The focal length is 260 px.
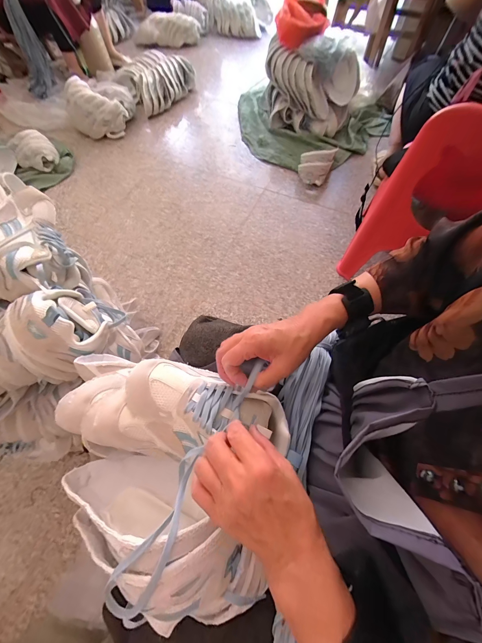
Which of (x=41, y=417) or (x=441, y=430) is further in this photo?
(x=41, y=417)

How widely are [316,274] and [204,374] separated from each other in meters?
0.788

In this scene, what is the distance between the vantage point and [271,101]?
144.7 centimetres

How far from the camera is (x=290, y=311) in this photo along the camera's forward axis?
0.967 meters

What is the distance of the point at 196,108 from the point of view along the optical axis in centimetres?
164.0

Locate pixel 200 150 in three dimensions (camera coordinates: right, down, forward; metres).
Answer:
(-0.212, -0.900, 1.370)

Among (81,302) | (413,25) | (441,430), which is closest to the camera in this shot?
(441,430)

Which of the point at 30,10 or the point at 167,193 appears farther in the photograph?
the point at 30,10

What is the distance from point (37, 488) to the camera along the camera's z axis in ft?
2.464

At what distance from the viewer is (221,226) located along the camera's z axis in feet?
3.828

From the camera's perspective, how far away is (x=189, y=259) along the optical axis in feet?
3.561

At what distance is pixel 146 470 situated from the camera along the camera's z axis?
393mm

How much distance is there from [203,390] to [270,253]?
0.851 meters

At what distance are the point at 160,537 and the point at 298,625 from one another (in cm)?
14.3

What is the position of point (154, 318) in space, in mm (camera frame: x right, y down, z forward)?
(-319, -11, 970)

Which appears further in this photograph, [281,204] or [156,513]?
[281,204]

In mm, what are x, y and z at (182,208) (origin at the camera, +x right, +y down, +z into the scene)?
(-276, -534, 1232)

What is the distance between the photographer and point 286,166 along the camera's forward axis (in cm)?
134.6

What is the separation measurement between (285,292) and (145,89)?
5.002 ft

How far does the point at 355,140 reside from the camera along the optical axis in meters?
1.377

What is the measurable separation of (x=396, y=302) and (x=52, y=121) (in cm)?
215.5

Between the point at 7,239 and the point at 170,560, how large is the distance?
516mm

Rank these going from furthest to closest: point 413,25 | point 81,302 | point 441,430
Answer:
point 413,25 > point 81,302 > point 441,430
